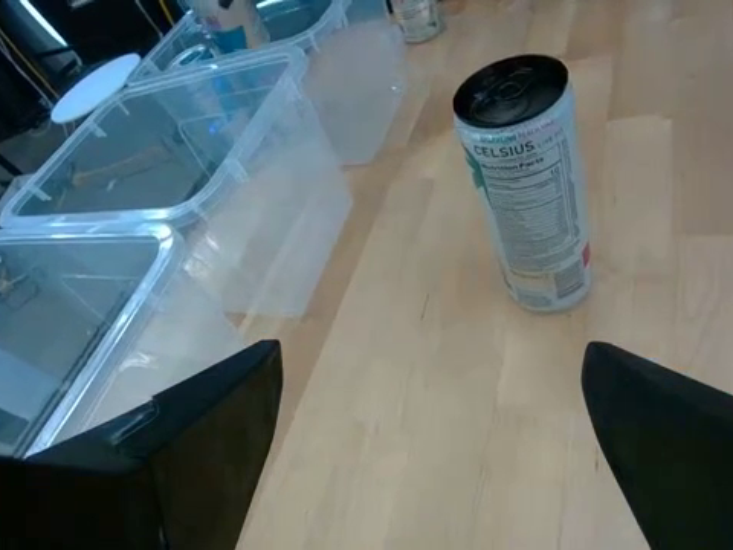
Depth of the spot at (6, 38) minus depth of the spot at (43, 266)? (Unit: inches) Leave out the unit. 124.9
What's the camera's distance to the spot at (448, 411)? (Unit: inches) Leave out the unit. 12.4
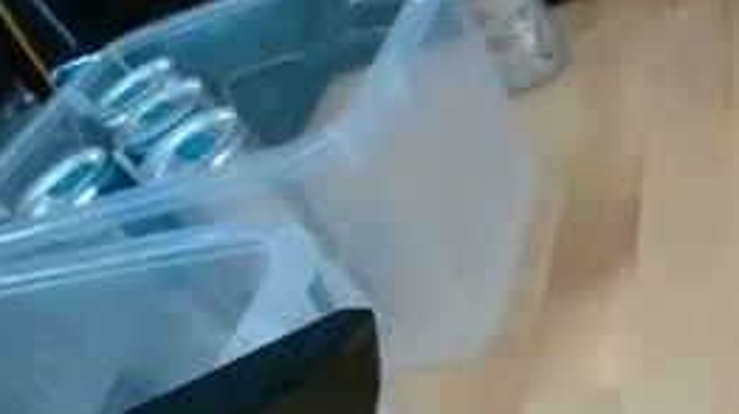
What's the camera's distance to the spot at (342, 128)? (Unit: inches) Leave out the unit. 14.0
